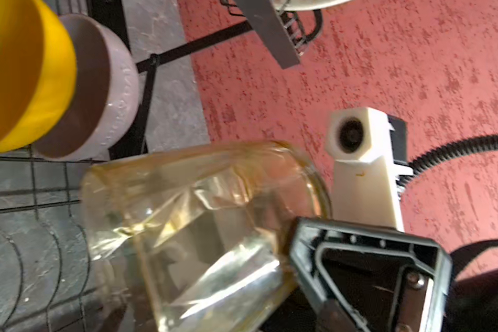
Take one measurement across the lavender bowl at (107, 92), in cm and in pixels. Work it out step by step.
True size ≈ 9.9 cm
Opposite edges: (77, 160), (106, 27)
Size in pixels = √((106 − 77)² + (160 − 27)²) = 136 px
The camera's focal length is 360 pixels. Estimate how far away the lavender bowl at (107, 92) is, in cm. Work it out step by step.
Distance from the camera = focal length × true size ÷ size in pixels = 360 × 9.9 ÷ 136 = 26.2 cm
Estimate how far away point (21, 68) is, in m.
0.21
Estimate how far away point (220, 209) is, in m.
0.13
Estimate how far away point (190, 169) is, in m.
0.14
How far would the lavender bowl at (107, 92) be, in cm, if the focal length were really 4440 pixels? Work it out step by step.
Distance from the camera = focal length × true size ÷ size in pixels = 4440 × 9.9 ÷ 136 = 323.2 cm
